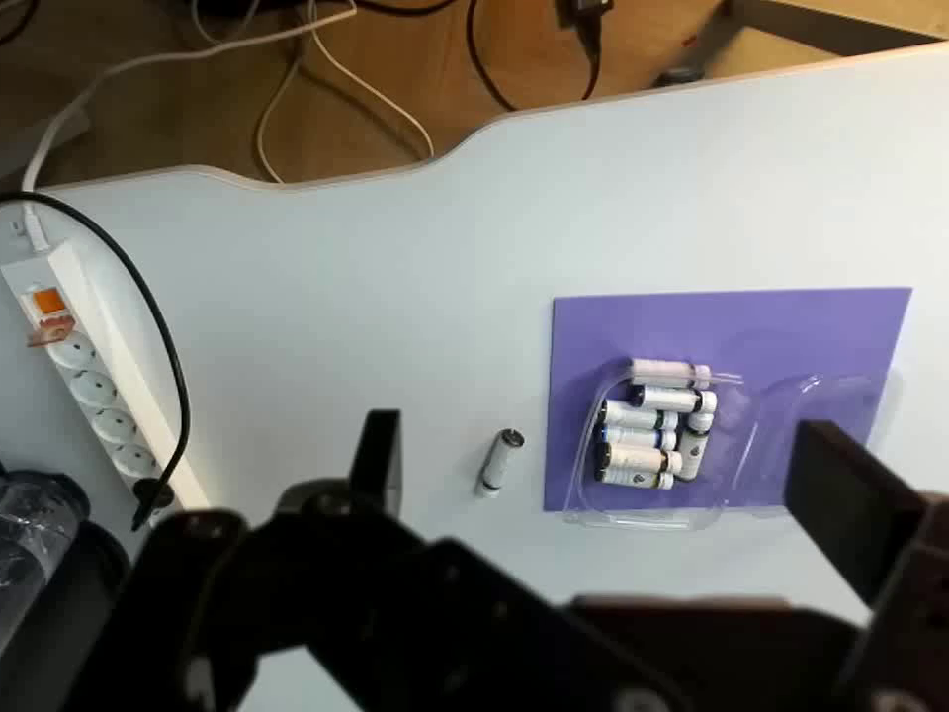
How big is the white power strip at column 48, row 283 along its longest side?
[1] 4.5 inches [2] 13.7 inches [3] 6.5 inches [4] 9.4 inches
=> 4
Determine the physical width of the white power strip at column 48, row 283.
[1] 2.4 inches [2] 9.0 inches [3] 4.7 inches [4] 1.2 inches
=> 1
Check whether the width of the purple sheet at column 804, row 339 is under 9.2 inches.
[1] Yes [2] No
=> 2
